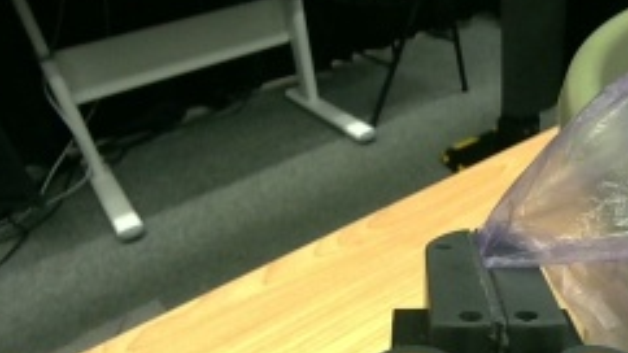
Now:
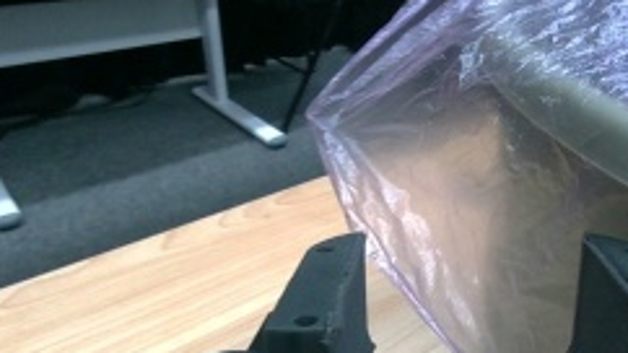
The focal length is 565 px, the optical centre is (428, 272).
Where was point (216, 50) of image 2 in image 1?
[304, 52]
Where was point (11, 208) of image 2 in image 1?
[135, 221]
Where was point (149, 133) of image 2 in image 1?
[248, 139]
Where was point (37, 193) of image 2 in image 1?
[156, 205]
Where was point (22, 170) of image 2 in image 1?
[141, 184]
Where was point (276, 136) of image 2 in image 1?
[366, 131]
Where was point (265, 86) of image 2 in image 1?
[353, 82]
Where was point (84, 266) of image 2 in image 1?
[196, 304]
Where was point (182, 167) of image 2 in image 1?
[280, 170]
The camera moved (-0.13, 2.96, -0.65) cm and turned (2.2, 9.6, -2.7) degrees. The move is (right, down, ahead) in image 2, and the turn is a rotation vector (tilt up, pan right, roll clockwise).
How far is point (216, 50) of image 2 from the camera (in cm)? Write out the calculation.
Same point in image 1: (304, 52)
Lens distortion: small
Without the rotation = (304, 52) rotated by (-2.2, -9.6, 2.7) degrees = (213, 58)
Parallax in y = 58 - 50 = 8 px, too small to triangulate
Estimated depth ≈ 185.1 cm
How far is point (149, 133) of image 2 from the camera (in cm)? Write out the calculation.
Same point in image 1: (248, 139)
Lens distortion: small
Without the rotation = (248, 139) rotated by (-2.2, -9.6, 2.7) degrees = (146, 142)
Parallax in y = 142 - 133 = 9 px, too small to triangulate
Estimated depth ≈ 176.1 cm
